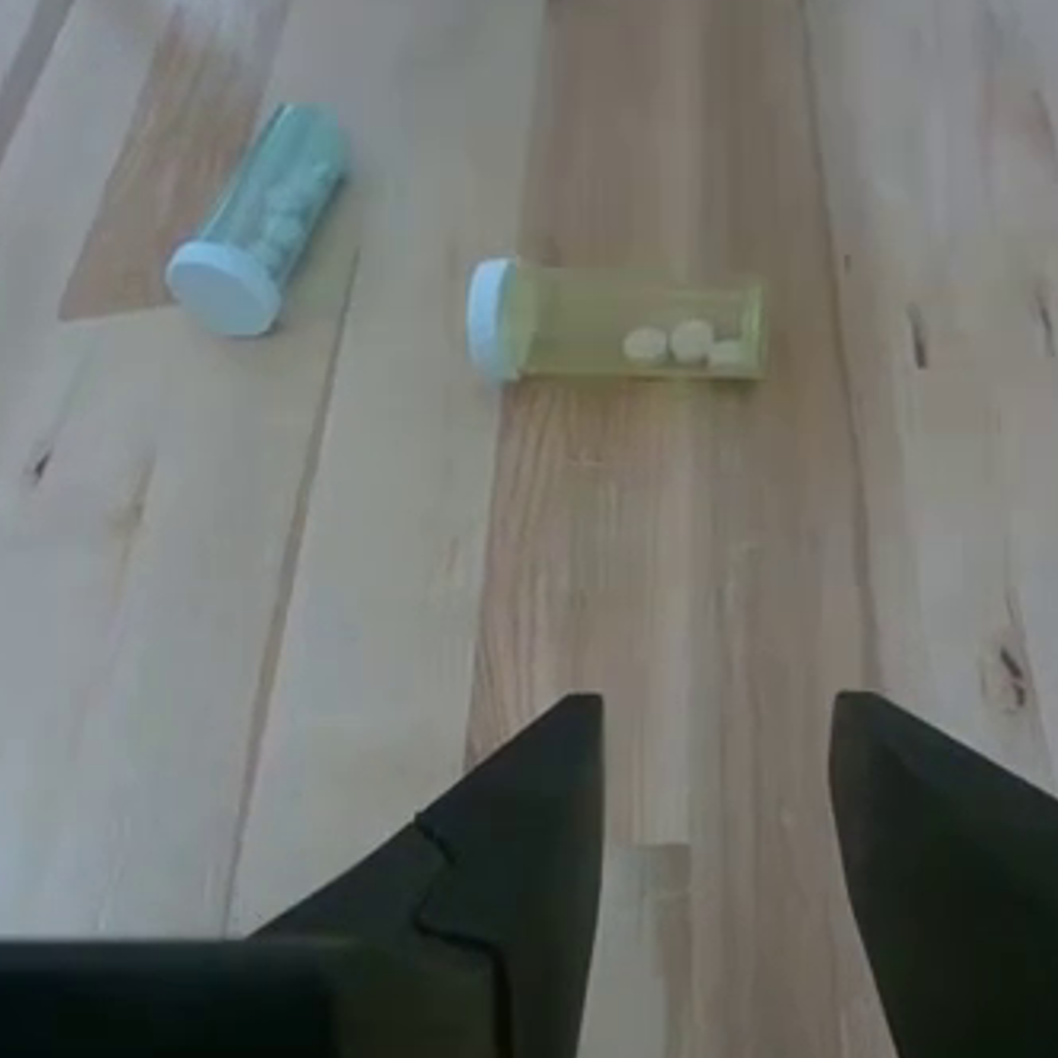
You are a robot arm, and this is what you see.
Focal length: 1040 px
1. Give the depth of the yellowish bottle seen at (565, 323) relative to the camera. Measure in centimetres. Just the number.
23.8
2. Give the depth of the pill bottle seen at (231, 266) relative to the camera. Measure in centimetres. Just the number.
24.6
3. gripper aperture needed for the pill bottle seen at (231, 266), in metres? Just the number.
0.024
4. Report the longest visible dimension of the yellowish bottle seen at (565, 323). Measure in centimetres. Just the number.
6.5
